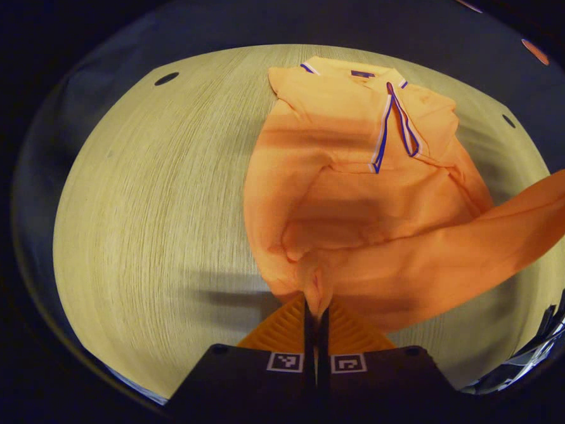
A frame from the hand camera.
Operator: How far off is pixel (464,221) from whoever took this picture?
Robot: Around 14.9 centimeters.
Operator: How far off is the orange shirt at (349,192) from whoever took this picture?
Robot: Around 17.2 centimeters.
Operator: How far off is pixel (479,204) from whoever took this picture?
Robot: Around 14.8 centimeters.
